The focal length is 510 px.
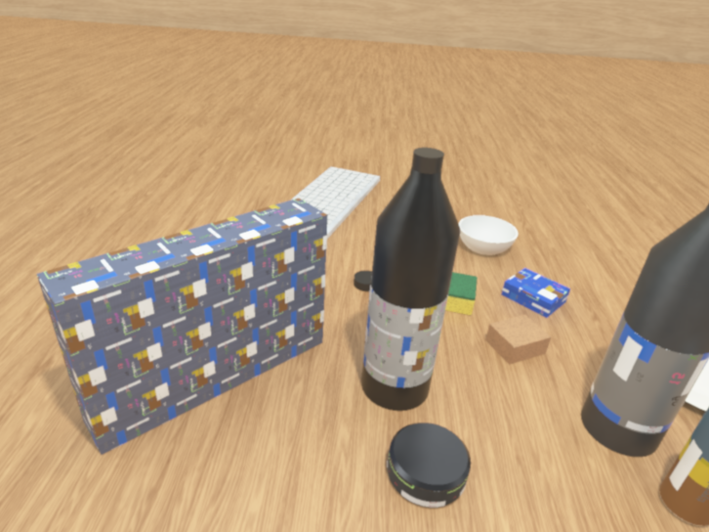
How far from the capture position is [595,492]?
54.5cm

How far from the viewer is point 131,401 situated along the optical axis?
536mm

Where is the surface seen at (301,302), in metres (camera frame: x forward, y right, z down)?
(0.650, -0.068, 0.047)

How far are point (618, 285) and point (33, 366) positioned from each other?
0.916m

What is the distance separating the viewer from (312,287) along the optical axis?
0.651m

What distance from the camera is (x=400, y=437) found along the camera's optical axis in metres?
0.545

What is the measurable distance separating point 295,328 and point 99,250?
44.8cm

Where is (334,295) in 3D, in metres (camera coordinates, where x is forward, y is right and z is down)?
(0.819, -0.033, 0.048)

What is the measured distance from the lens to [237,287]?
0.566 metres

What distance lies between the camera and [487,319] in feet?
2.598

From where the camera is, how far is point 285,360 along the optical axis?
2.231 ft

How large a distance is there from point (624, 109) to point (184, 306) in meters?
2.026

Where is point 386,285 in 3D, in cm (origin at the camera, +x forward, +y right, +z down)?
(53.8, 3.3, 2.0)

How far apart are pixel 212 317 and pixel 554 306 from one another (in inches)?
20.87

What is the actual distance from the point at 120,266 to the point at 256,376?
0.789ft

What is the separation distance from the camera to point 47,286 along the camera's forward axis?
45.4cm

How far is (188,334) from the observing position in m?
0.549

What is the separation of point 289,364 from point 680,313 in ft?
1.467
